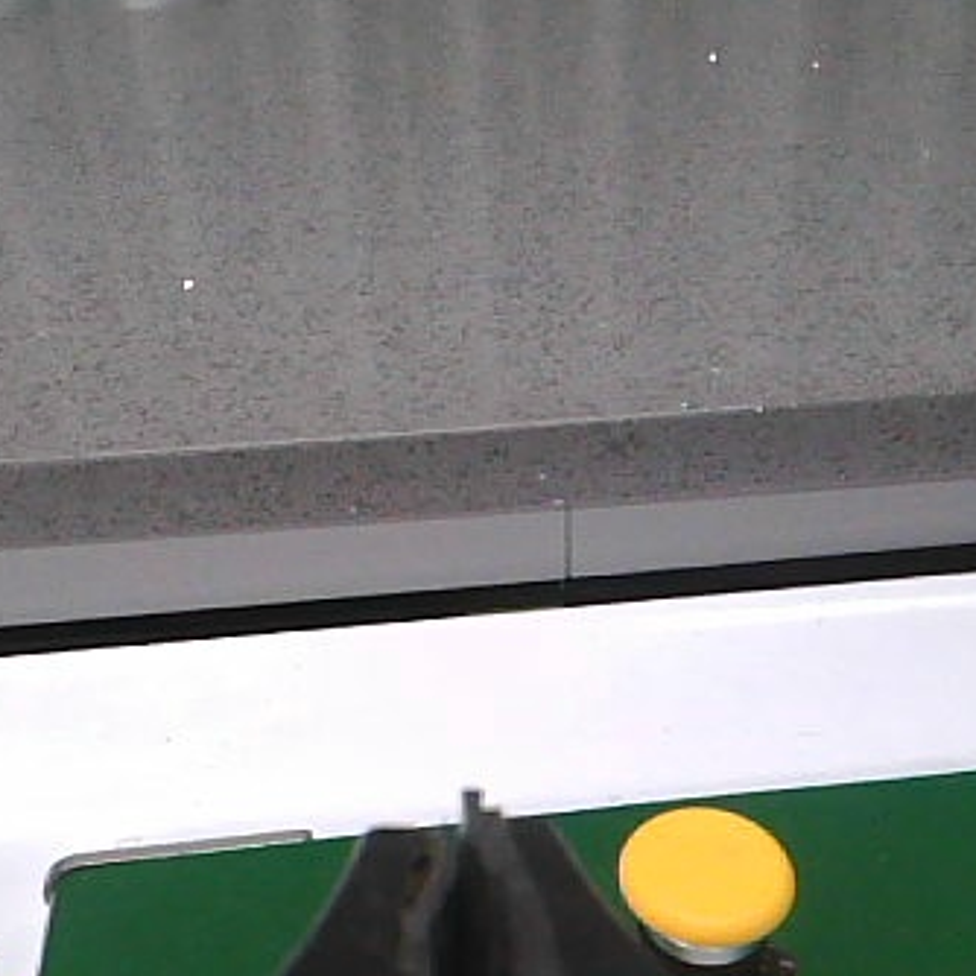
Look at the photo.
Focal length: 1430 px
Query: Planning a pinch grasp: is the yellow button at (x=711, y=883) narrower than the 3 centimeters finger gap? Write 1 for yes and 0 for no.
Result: 0
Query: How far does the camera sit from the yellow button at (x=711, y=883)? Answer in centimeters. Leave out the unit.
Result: 34.0
